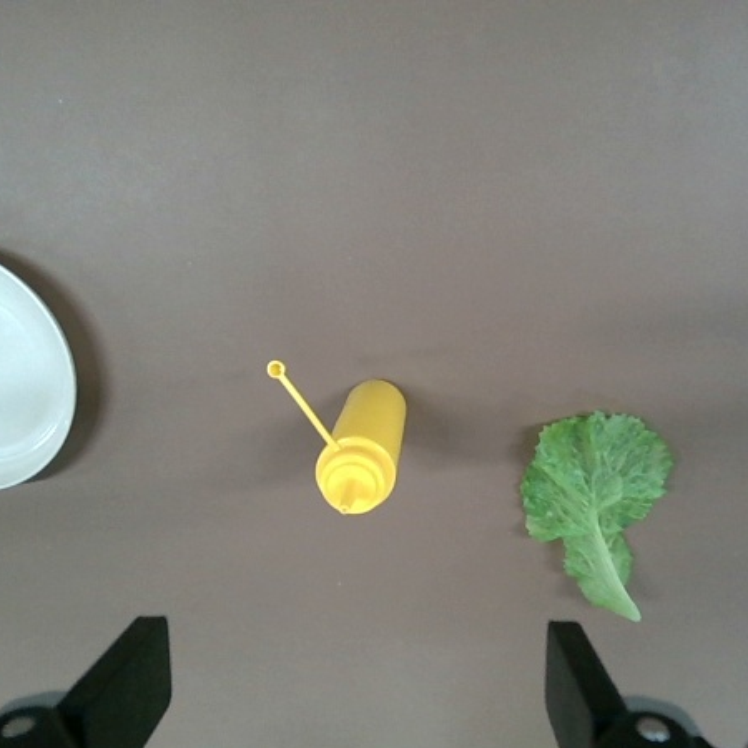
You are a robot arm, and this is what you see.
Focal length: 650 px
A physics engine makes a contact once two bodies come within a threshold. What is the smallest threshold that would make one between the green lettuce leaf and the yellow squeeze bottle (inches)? 4.1 inches
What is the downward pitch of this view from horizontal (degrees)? 75°
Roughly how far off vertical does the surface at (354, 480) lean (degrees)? 71°
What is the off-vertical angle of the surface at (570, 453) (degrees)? 64°
